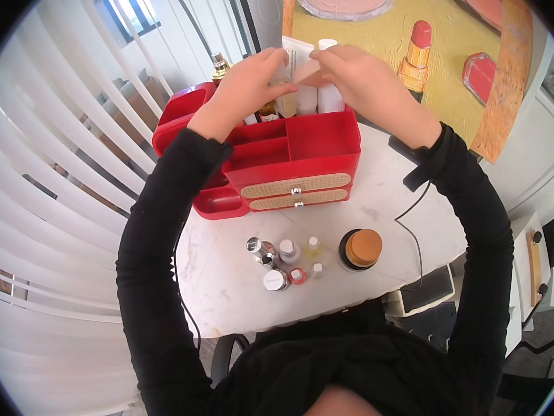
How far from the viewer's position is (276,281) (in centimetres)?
34.7

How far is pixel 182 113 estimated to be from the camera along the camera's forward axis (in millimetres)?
320

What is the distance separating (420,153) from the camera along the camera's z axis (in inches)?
7.29

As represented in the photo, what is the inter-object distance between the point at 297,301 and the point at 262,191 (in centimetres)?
22.9

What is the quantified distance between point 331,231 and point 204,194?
0.309 metres

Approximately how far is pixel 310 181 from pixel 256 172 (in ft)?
0.305

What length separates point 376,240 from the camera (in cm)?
31.5

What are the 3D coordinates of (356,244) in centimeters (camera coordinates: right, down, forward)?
(12.3, 5.6, 31.1)

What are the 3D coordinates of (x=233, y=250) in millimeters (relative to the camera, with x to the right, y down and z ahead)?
(-98, 96, 466)

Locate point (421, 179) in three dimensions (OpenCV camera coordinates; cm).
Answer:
(16.8, -3.6, 20.5)

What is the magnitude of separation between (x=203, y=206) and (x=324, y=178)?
0.297m

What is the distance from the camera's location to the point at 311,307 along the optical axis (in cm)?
39.6

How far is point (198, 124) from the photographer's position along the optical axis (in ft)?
0.709

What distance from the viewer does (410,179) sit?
0.714 ft

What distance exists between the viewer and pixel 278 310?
39.8 centimetres

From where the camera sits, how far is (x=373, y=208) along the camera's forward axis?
0.443 metres
